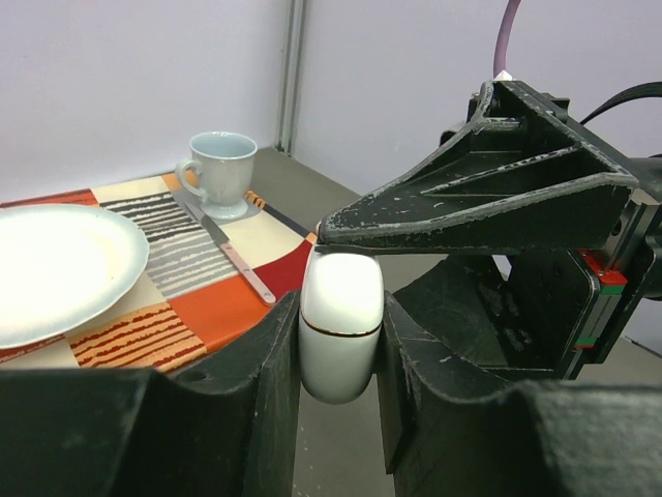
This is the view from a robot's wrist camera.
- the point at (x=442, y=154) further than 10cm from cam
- Yes.
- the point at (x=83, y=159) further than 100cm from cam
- No.
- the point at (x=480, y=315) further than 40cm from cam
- No.
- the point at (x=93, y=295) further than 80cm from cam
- No.
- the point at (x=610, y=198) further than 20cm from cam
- No.
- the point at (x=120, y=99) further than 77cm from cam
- No.
